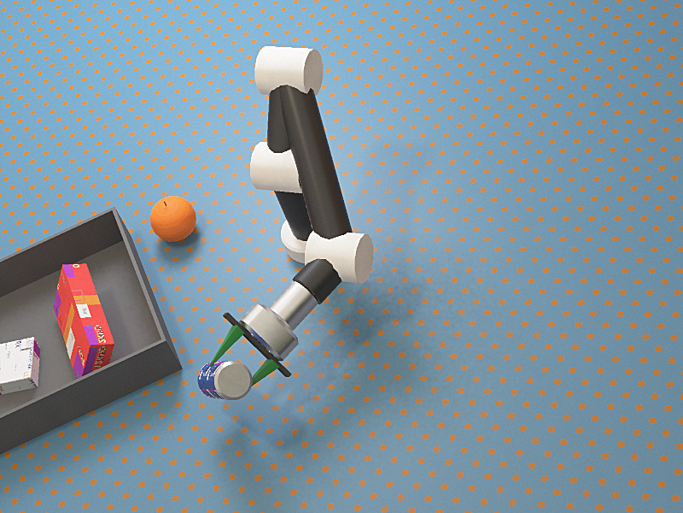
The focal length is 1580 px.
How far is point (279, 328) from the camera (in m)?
2.21
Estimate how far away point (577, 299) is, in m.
2.26
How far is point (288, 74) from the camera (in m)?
2.27
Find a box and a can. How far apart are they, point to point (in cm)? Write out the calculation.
Box: pixel (82, 321), depth: about 234.2 cm
Can: pixel (225, 380), depth: about 214.1 cm
Difference in the image plane: about 23.9 cm
Depth difference = 234.2 - 214.1 = 20.1 cm
Total distance = sqrt(difference in the image plane^2 + depth difference^2) = sqrt(23.9^2 + 20.1^2) = 31.2 cm
